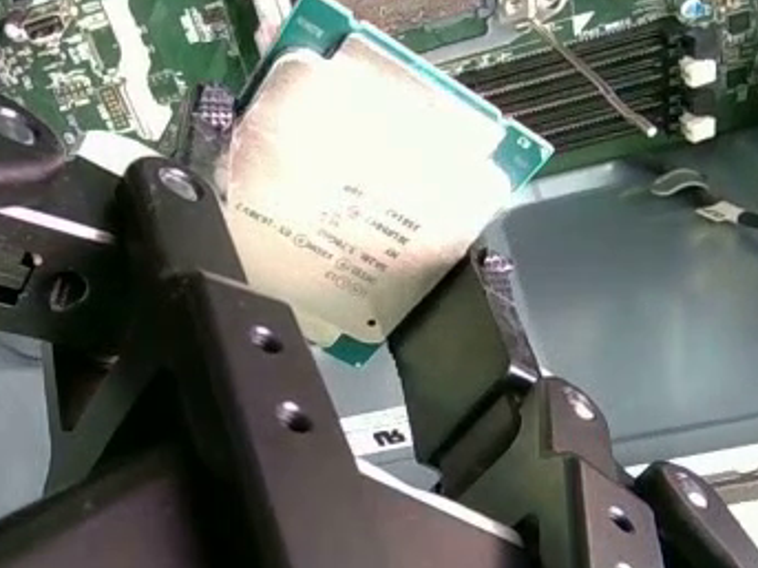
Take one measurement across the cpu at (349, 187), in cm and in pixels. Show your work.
Real span ≈ 4.5 cm
Edges: (237, 111), (456, 260)
Span in the image = √((456 - 237)² + (260 - 111)²) = 265 px
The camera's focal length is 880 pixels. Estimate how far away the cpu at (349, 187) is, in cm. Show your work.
Distance = focal length × real span / span in the image = 880 × 4.5 / 265 = 14.9 cm
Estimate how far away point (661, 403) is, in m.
0.237
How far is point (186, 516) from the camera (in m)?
0.077
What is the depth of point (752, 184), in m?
0.285
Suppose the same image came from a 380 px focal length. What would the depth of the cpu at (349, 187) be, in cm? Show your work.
Distance = focal length × real span / span in the image = 380 × 4.5 / 265 = 6.5 cm
